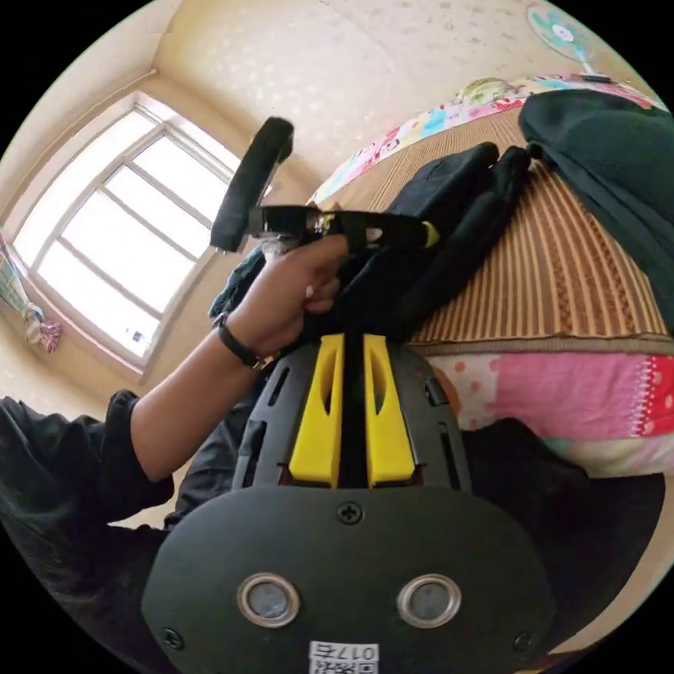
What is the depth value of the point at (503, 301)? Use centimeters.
About 13.7 cm
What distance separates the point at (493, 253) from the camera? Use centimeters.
About 16.2 cm
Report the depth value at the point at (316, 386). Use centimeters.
About 8.6 cm
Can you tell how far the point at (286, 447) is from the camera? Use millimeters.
About 65 mm
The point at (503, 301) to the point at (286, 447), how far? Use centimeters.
About 17.2 cm
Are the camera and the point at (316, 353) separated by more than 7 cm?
Yep
